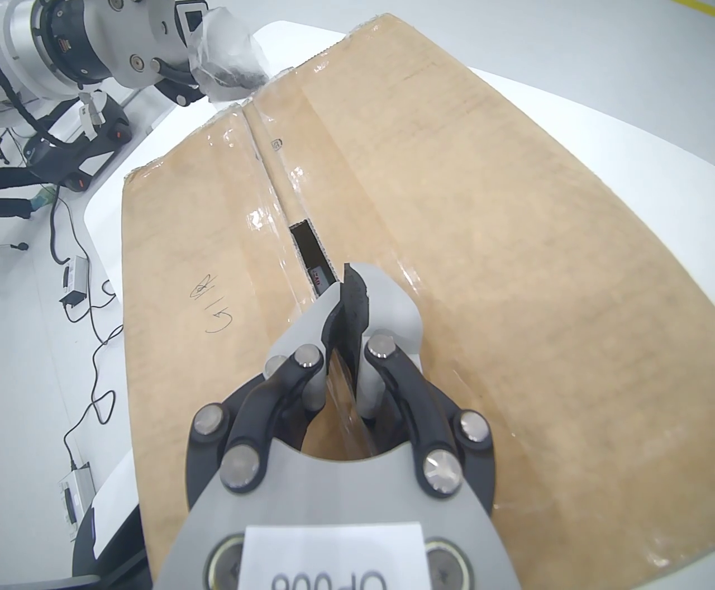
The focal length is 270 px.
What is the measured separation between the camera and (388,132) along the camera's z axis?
0.475ft

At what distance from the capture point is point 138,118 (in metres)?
1.815

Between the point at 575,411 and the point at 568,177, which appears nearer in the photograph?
the point at 575,411

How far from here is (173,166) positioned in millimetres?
189

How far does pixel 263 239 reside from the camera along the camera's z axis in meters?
0.150

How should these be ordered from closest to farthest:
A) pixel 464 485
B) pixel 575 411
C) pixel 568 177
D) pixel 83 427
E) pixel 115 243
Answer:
1. pixel 464 485
2. pixel 575 411
3. pixel 568 177
4. pixel 115 243
5. pixel 83 427

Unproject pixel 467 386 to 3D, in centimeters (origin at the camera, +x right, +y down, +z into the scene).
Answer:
(4.6, 3.8, 9.8)

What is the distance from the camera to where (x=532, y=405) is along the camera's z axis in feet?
0.290

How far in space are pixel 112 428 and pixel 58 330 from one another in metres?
0.712

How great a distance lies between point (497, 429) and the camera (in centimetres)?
8.9

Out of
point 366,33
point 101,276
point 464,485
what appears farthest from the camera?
point 101,276

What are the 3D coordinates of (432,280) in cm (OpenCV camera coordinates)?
(3.8, -0.3, 11.5)

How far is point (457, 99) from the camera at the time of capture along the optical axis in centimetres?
13.8

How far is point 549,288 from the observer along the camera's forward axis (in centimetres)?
9.8

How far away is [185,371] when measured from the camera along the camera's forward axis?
134 millimetres

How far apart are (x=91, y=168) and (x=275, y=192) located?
2347mm

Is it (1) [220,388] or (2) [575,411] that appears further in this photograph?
(1) [220,388]

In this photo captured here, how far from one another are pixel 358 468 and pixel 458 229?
102 millimetres

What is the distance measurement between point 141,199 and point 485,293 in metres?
0.227

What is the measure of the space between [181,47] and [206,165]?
0.108 meters

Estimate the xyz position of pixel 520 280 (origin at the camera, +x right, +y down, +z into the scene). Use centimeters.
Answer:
(7.0, -0.2, 10.3)

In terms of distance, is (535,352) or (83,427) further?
(83,427)

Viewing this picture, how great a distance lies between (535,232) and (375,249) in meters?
0.069
